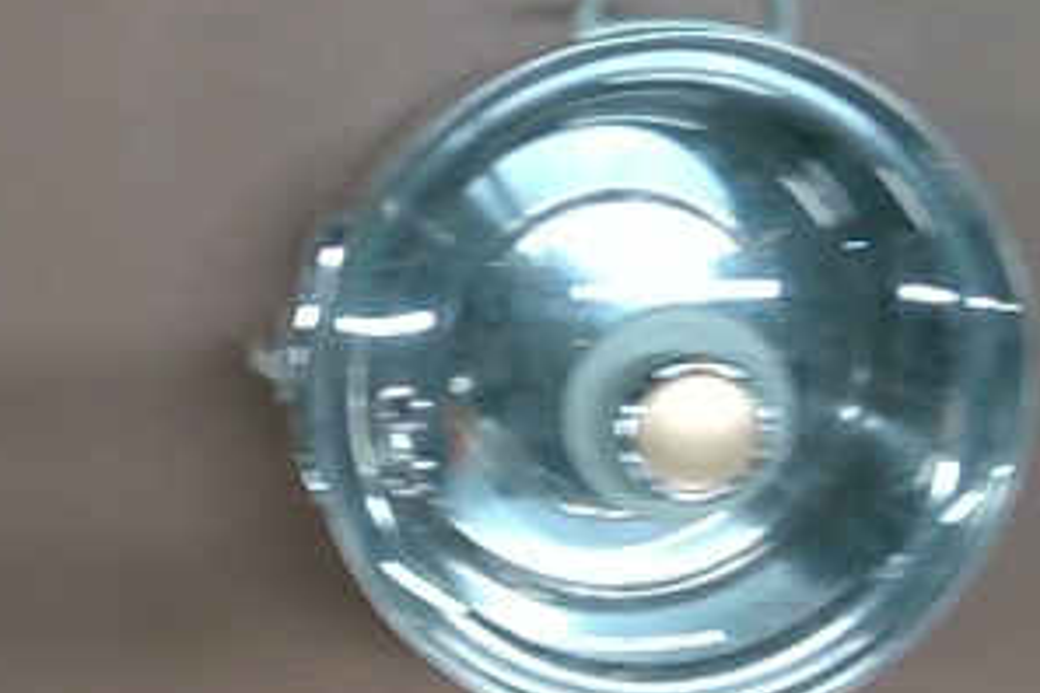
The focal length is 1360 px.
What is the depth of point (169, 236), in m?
0.581
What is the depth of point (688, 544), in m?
0.528
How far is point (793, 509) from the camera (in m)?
0.523
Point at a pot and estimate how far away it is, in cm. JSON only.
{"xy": [667, 407], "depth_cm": 40.2}
